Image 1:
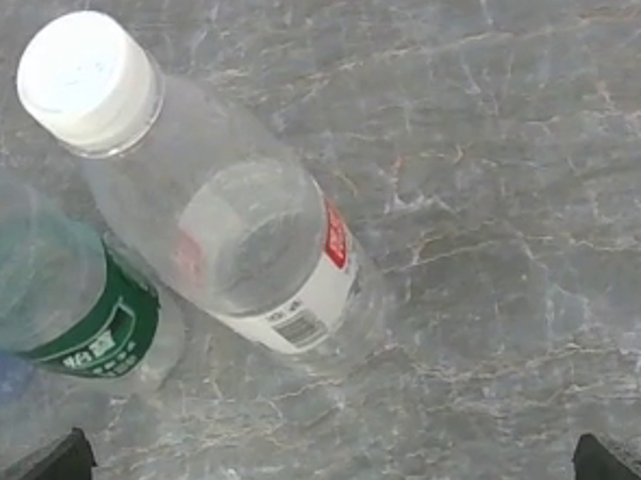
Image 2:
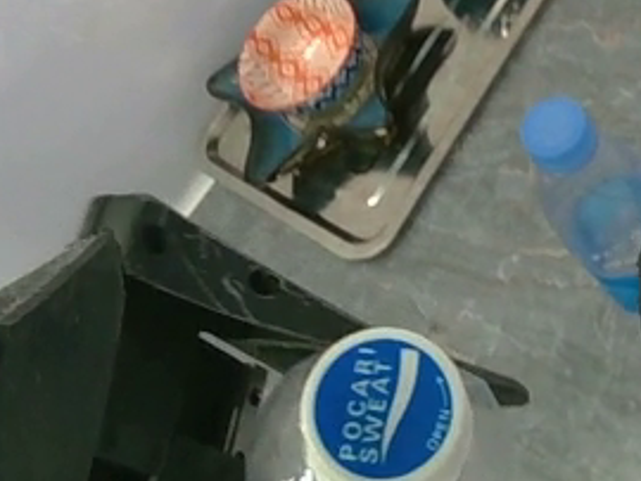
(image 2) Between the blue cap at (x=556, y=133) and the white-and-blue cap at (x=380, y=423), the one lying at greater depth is the blue cap.
